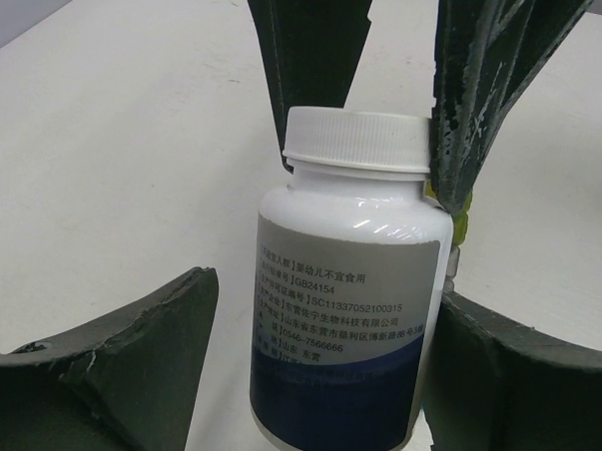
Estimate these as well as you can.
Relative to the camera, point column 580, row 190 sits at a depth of 32.5 cm.
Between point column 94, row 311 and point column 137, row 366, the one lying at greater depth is point column 94, row 311.
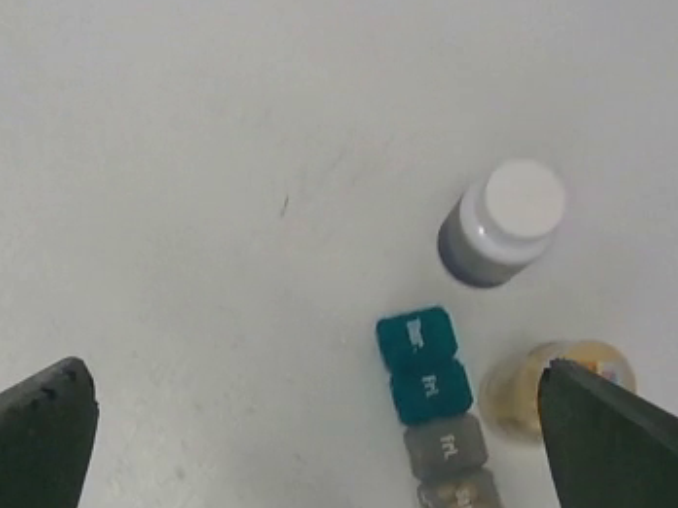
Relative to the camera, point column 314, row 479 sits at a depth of 39.8 cm.
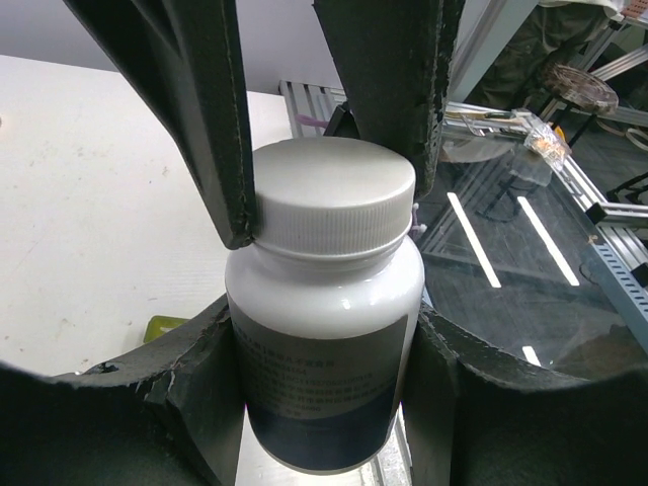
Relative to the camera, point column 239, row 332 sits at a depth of 9.7 cm.
